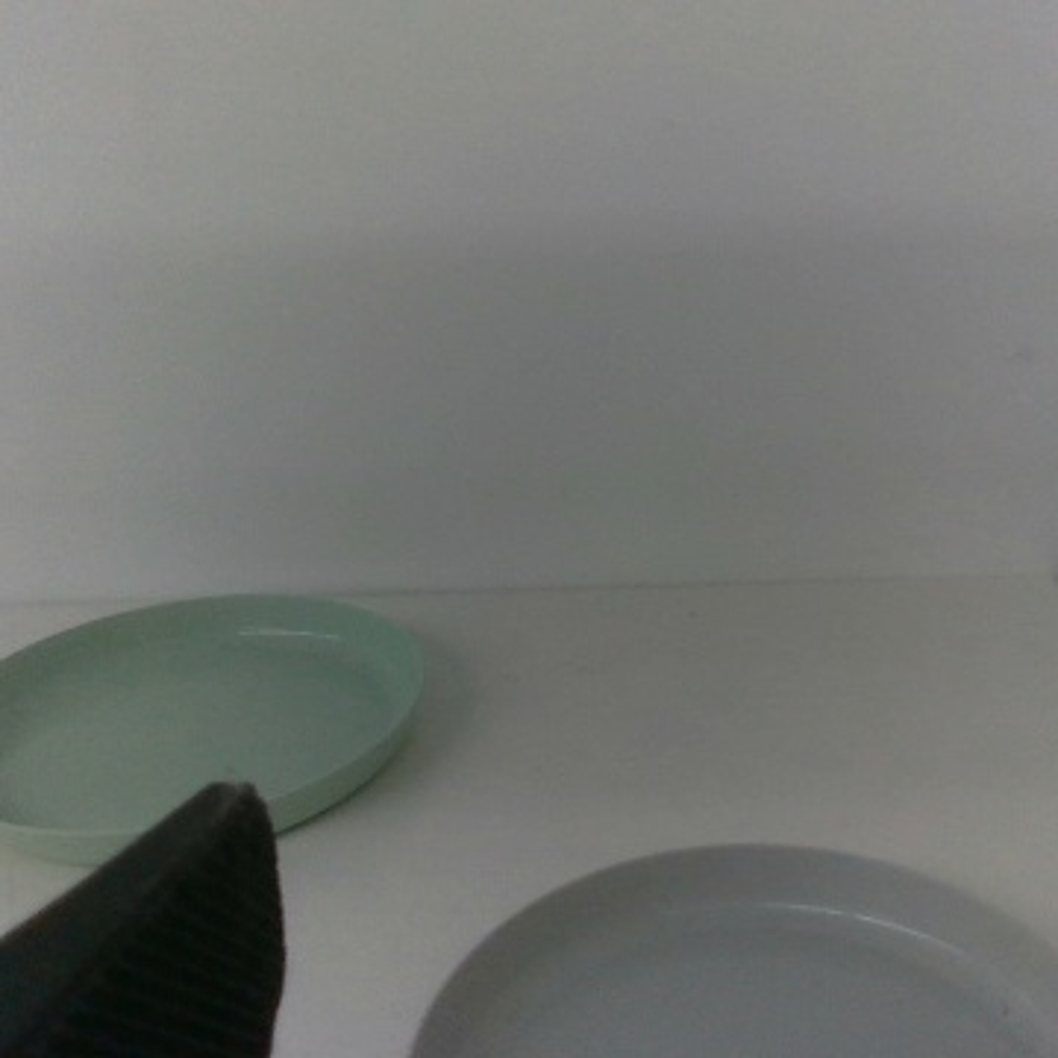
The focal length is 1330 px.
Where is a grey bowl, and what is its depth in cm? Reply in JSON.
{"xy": [745, 956], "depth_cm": 39.6}
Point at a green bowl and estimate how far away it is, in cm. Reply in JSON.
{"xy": [177, 721], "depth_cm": 53.0}
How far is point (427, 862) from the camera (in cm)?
45.1
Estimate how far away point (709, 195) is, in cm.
59.4
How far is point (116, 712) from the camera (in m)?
0.538
